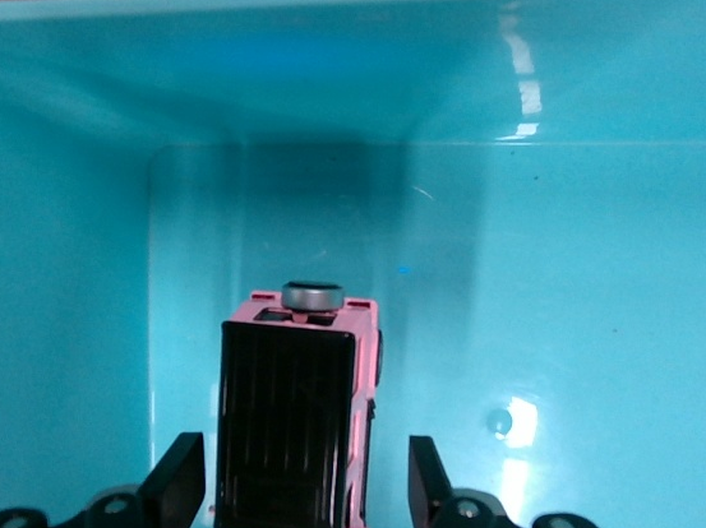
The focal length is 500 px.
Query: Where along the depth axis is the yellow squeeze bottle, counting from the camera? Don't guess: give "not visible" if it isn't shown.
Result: not visible
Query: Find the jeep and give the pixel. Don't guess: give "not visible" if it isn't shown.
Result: (298, 449)
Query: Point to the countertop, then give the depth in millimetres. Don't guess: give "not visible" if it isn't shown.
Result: not visible
